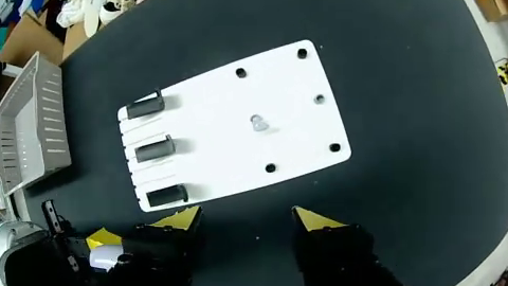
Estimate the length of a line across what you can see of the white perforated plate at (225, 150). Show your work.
Physical size ≈ 15.9 cm
Edge pixels: (212, 70), (249, 189)
Size in the image = √((249 − 212)² + (189 − 70)²) = 125 px
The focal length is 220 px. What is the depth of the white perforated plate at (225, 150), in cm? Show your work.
Depth = focal length × physical size / size in the image = 220 × 15.9 / 125 = 28.0 cm
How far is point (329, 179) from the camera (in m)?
0.259
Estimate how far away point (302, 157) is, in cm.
25.9
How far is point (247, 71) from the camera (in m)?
0.276
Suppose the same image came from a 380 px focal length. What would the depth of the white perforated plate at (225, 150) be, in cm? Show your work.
Depth = focal length × physical size / size in the image = 380 × 15.9 / 125 = 48.3 cm
